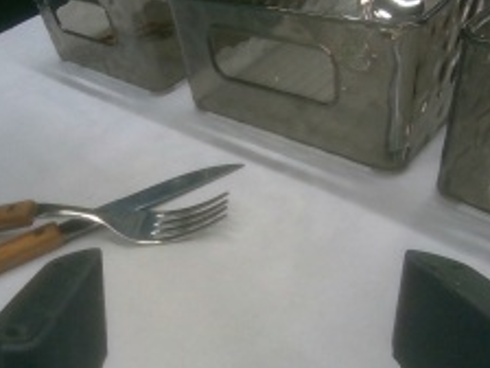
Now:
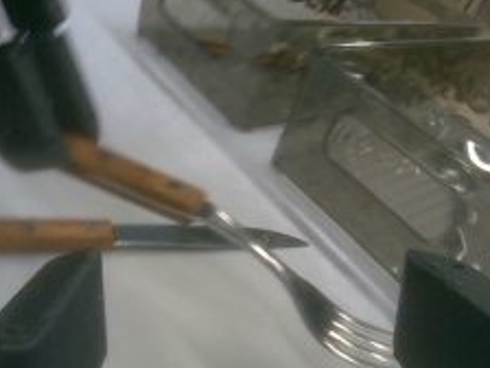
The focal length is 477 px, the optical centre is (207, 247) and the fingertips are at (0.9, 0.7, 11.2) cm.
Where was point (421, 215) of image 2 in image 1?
[313, 84]
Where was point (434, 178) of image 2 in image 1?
[302, 45]
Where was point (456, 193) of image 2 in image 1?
[323, 48]
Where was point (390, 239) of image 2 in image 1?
[306, 119]
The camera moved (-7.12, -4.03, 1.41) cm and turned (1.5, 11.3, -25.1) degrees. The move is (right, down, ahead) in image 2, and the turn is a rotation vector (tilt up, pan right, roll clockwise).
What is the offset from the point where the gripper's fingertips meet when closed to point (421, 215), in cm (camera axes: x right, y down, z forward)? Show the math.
Same point in image 1: (313, 84)
Lens distortion: small
Without the rotation = (313, 84) rotated by (-1.5, -11.3, 25.1) degrees = (273, 141)
Shift in x = 273 - 421 = -148 px
Pixels from centre = 273 - 207 = 66 px
Depth = (focal length * move right - pixels from centre * move ahead) / shift = (477 * (-7.12) - 66 * 1.41) / (-148) = (-3396.24 - 93.06) / (-148) = -3489.3 / (-148) = 23.6 cm
Right of the camera = (x - centre x) * depth / focal length = (421 - 207) * 23.6 / 477 = 10.6 cm
Down from the camera = (y - centre y) * depth / focal length = (215 - 247) * 23.6 / 477 = -1.6 cm
Offset = (right, down, depth) - fingertips = (10.6, -1.6, 23.6) - (0.9, 0.7, 11.2) = (9.7, -2.3, 12.4) cm
Is that point where the fingertips would close? no
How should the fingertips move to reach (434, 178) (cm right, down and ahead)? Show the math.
Same point in image 1: (302, 45)
Lens distortion: small
Without the rotation = (302, 45) rotated by (-1.5, -11.3, 25.1) degrees = (279, 103)
Shift in x = 279 - 434 = -155 px
Pixels from centre = 279 - 207 = 72 px
Depth = (focal length * move right - pixels from centre * move ahead) / shift = (477 * (-7.12) - 72 * 1.41) / (-155) = (-3396.24 - 101.52) / (-155) = -3497.76 / (-155) = 22.6 cm
Right of the camera = (x - centre x) * depth / focal length = (434 - 207) * 22.6 / 477 = 10.8 cm
Down from the camera = (y - centre y) * depth / focal length = (178 - 247) * 22.6 / 477 = -3.3 cm
Offset = (right, down, depth) - fingertips = (10.8, -3.3, 22.6) - (0.9, 0.7, 11.2) = (9.9, -4.0, 11.4) cm
Is that point where the fingertips would close? no
